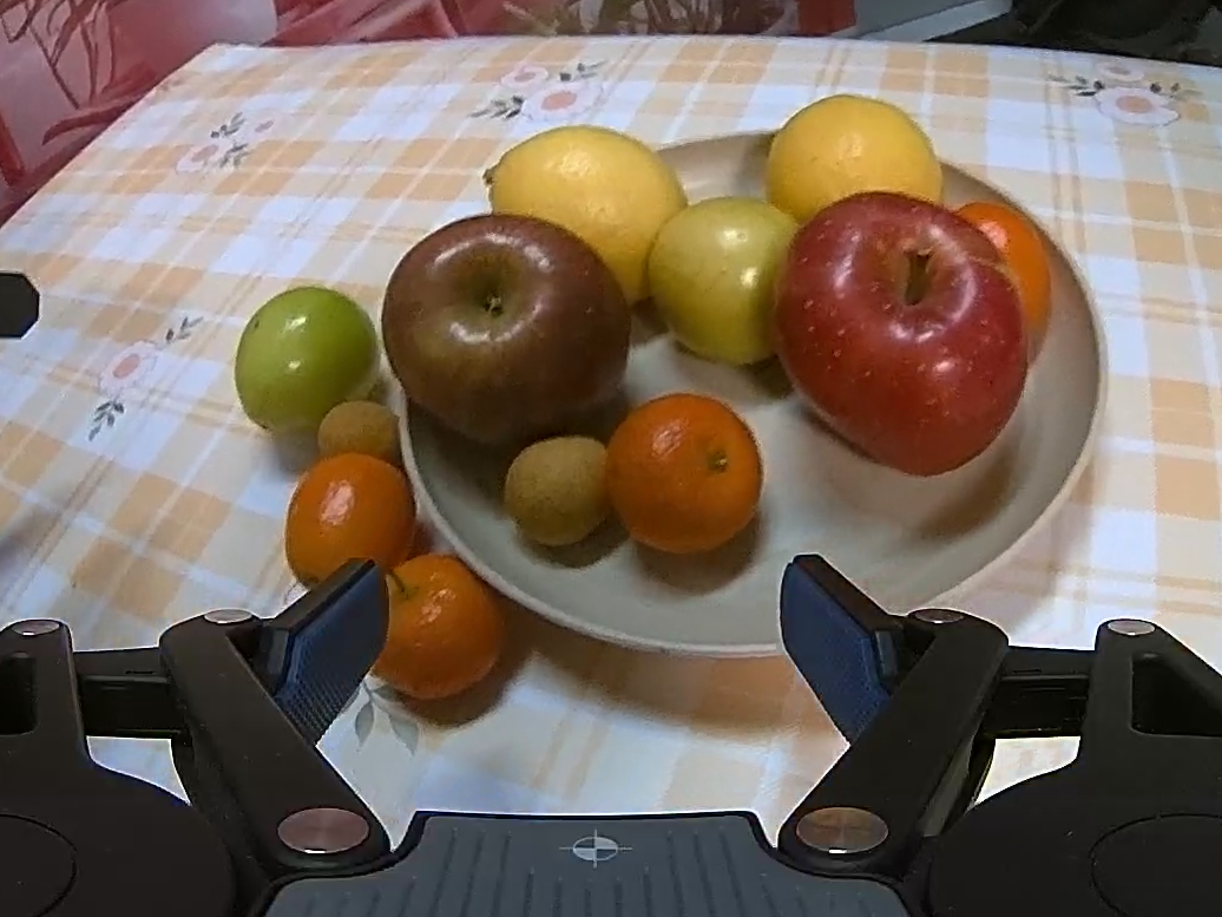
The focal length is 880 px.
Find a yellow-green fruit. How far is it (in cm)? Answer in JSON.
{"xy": [596, 182], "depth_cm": 25.1}
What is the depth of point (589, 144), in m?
0.257
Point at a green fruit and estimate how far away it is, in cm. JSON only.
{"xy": [307, 347], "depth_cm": 25.3}
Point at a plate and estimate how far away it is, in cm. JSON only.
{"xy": [910, 539], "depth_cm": 20.2}
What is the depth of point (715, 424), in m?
0.201
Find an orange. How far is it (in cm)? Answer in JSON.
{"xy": [681, 459], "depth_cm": 19.7}
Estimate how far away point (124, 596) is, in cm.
24.7
